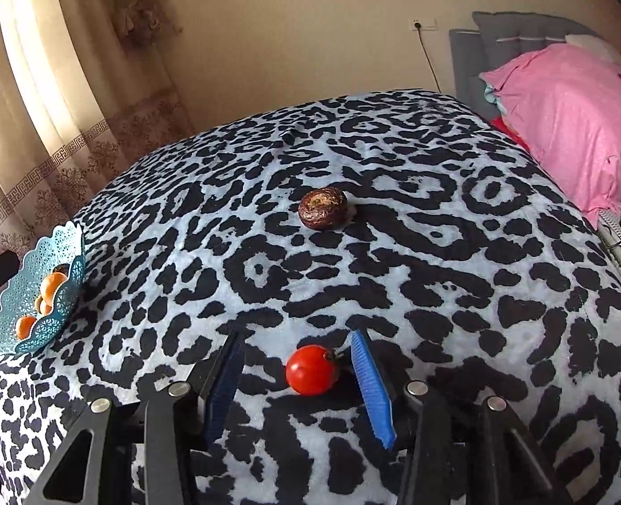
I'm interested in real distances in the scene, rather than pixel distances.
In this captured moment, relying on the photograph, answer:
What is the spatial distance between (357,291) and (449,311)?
62 millimetres

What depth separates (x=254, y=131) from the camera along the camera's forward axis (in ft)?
1.463

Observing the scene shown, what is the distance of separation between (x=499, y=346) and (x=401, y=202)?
0.471 feet

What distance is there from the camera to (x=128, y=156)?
3.358 ft

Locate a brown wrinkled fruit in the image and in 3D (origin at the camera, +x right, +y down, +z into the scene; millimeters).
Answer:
(323, 208), at (10, -34, 214)

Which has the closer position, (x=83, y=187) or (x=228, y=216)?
(x=228, y=216)

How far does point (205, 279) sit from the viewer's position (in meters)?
0.220

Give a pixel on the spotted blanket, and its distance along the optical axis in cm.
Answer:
(436,283), 16.7 cm

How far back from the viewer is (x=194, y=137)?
20.53 inches

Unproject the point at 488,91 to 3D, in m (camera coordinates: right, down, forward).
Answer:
(0.961, -0.870, 1.067)

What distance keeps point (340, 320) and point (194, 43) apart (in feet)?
5.896

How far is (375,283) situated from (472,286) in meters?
0.066

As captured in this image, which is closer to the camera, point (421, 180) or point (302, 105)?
point (421, 180)

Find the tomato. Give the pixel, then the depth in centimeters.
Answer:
(312,369), 12.8 centimeters

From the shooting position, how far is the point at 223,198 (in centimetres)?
30.4

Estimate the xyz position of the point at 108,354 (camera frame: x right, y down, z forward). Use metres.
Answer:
(-0.176, 0.088, 0.183)

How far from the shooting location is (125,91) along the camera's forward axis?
0.979 metres

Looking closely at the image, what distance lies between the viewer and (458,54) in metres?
1.138

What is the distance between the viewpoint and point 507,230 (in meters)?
0.178

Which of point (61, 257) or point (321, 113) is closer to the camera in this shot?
point (61, 257)
